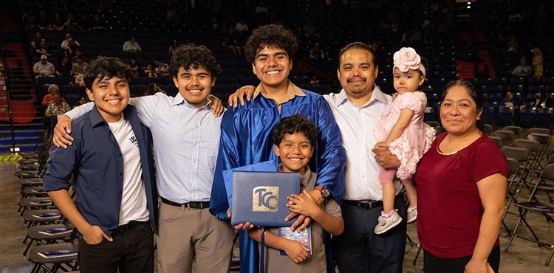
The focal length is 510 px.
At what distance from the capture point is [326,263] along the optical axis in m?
2.45

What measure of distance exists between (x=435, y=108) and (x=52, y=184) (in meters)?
12.2

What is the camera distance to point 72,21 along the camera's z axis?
14273 millimetres

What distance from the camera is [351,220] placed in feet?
8.73

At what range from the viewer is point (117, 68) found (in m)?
2.52

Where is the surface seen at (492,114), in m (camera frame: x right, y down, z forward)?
(5.76, -0.58, 13.51)

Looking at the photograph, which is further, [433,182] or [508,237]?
[508,237]

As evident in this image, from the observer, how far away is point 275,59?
248cm

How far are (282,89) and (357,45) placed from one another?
479 millimetres

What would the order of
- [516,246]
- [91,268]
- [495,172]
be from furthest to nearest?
[516,246], [91,268], [495,172]

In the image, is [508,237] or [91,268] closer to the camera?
[91,268]

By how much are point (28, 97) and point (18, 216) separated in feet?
21.0

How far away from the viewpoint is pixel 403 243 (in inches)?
106

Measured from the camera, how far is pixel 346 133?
268cm

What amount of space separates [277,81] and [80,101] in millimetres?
8138

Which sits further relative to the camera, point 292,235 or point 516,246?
point 516,246

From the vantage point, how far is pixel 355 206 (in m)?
2.69

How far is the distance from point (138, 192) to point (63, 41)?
11.2 m

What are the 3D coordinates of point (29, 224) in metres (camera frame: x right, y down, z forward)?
(-2.76, 0.98, 5.63)

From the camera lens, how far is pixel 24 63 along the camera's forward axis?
1270 cm

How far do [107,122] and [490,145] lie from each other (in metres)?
1.81

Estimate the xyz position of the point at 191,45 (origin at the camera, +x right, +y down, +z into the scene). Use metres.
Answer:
(-0.47, -0.50, 2.76)

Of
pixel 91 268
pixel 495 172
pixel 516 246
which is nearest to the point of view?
pixel 495 172
